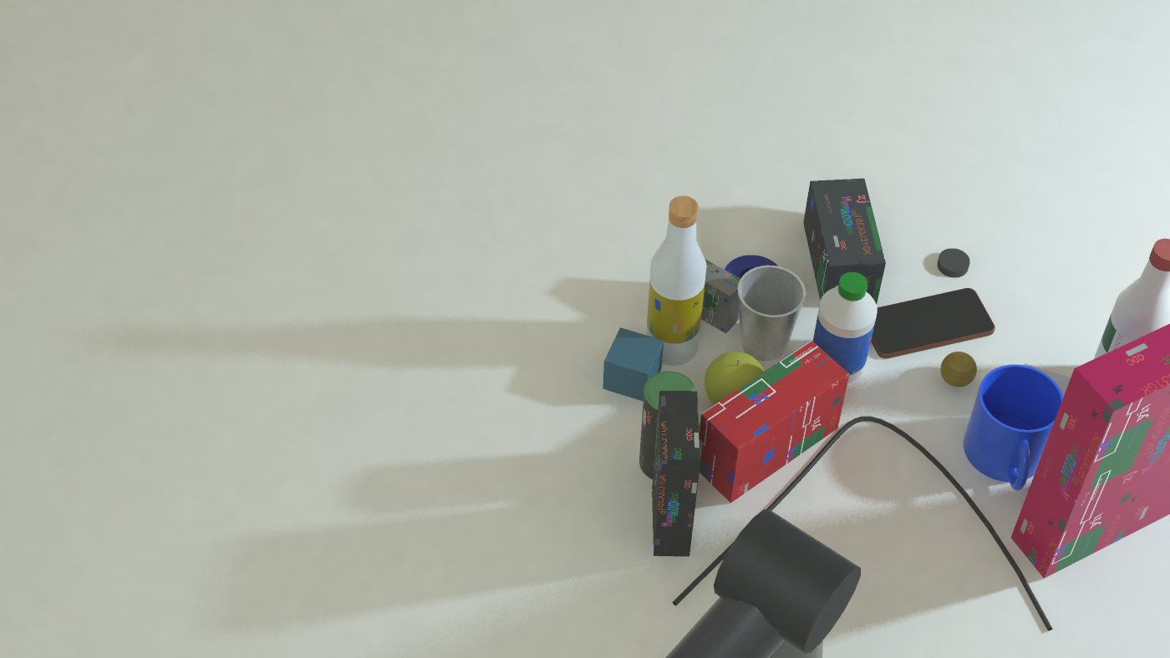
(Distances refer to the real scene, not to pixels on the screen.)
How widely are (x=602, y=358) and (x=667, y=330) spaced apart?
94mm

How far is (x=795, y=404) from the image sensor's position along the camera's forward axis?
184.6 cm

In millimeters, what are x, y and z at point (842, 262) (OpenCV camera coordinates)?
(290, -75, 2003)

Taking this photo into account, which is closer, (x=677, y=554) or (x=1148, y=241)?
(x=677, y=554)

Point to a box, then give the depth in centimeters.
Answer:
(675, 473), 172.4 centimeters

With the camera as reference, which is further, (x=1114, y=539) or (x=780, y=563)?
(x=1114, y=539)

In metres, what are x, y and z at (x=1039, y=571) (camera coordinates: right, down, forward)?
(0.469, 0.251, 1.836)

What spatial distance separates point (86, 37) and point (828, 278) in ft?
3.389

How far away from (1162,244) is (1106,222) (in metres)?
0.337

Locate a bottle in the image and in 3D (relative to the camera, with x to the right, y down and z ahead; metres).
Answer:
[677, 285], at (0.098, -0.046, 1.894)

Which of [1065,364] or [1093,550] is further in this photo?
[1065,364]

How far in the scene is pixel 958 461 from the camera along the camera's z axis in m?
1.925

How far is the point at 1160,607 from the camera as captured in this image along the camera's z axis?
181.4 centimetres

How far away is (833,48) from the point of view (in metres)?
2.337

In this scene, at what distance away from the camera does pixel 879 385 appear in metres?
1.988

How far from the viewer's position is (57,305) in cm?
204.3

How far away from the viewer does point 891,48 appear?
233.9 centimetres

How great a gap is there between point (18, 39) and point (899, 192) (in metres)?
1.154

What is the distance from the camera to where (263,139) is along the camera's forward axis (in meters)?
2.217
